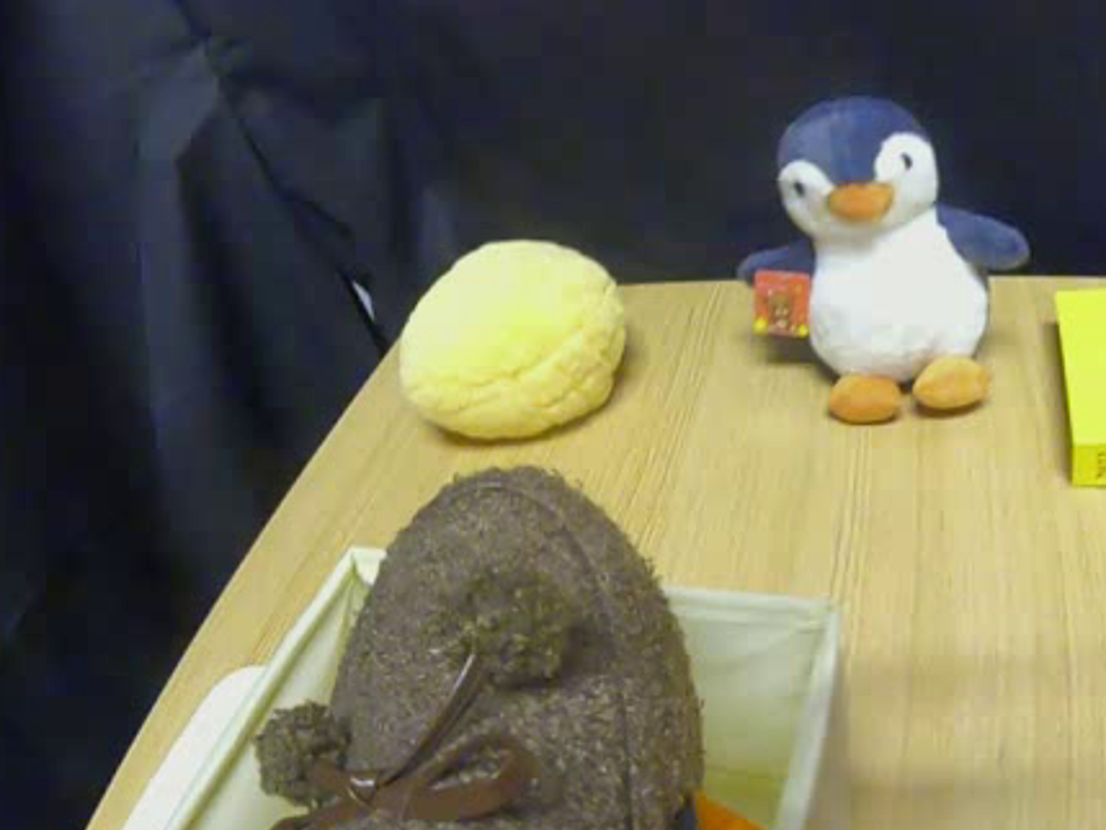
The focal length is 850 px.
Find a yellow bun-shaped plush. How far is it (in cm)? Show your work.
Pixel: (511, 341)
Opposite edges: (400, 341), (625, 341)
Apparent size = 625 − 400 = 225 px
Physical size ≈ 15.2 cm
Distance from the camera = focal length × physical size ÷ apparent size = 850 × 15.2 ÷ 225 = 57.4 cm
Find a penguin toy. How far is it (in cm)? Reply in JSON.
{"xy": [882, 266], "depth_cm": 49.6}
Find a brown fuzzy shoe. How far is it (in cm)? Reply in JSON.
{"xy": [496, 715], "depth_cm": 13.0}
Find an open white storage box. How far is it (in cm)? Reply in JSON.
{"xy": [777, 676], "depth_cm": 27.0}
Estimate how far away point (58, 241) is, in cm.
71.0
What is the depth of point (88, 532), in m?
0.769
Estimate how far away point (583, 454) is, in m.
0.579
